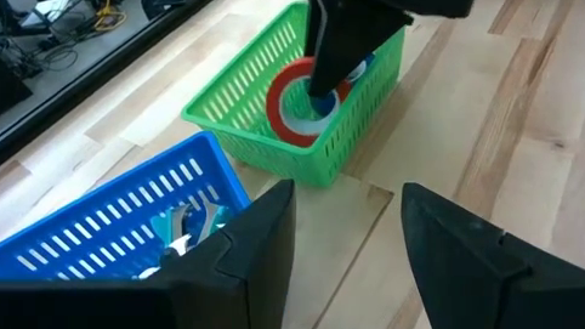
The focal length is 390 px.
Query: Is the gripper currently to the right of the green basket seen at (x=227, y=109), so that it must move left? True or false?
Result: true
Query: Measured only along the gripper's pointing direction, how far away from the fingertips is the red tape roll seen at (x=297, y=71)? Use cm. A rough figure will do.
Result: ~16cm
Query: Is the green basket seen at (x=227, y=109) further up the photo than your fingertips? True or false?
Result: true
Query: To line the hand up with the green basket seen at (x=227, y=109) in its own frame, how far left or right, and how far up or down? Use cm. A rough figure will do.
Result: left 8cm, down 3cm
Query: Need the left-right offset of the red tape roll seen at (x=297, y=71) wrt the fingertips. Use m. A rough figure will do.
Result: left 0.02m
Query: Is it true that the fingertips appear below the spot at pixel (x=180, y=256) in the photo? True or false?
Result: false
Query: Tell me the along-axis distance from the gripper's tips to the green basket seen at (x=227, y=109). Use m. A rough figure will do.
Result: ~0.20m
